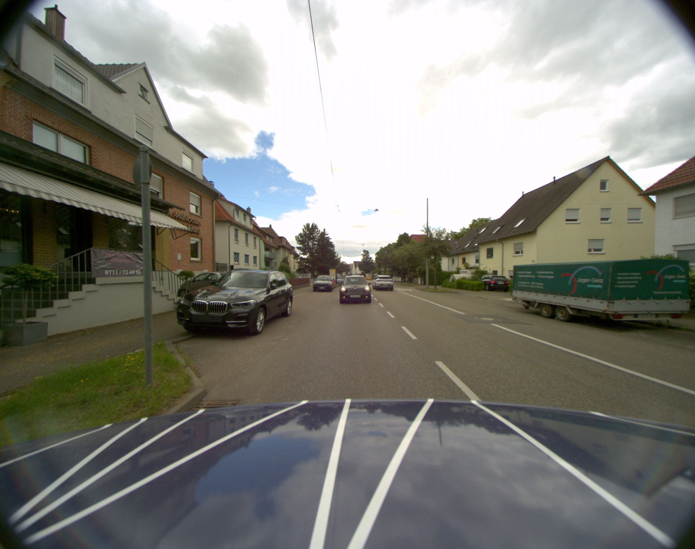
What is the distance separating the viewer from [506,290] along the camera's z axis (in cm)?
2209

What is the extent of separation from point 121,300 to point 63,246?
8.15 ft

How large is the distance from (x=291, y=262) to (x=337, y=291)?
134 feet

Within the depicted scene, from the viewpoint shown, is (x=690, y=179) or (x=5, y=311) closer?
(x=5, y=311)

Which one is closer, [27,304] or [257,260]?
[27,304]

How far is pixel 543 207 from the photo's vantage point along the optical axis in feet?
79.2

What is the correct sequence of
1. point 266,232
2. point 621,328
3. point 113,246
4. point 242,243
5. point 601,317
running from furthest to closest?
point 266,232, point 242,243, point 113,246, point 621,328, point 601,317

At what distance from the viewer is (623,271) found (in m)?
6.82

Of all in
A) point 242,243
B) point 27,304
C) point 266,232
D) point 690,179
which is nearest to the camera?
point 27,304

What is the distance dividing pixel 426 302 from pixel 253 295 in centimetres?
1121

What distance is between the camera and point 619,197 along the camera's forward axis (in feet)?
70.9

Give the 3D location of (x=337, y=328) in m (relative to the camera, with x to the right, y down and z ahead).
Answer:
(-0.35, 1.63, 7.71)

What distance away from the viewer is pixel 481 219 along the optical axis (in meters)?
69.1

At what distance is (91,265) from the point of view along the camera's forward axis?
26.0 feet

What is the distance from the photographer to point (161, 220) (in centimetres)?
989

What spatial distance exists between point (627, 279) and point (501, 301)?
10.1m

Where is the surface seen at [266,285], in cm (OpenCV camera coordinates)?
(-254, 25, 749)

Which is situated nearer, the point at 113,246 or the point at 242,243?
the point at 113,246

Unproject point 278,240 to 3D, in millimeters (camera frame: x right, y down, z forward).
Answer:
(-16049, -8426, 55920)

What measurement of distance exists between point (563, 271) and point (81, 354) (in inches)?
520

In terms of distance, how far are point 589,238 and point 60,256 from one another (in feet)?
110

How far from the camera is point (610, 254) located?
21783 millimetres

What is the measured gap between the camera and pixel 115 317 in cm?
719
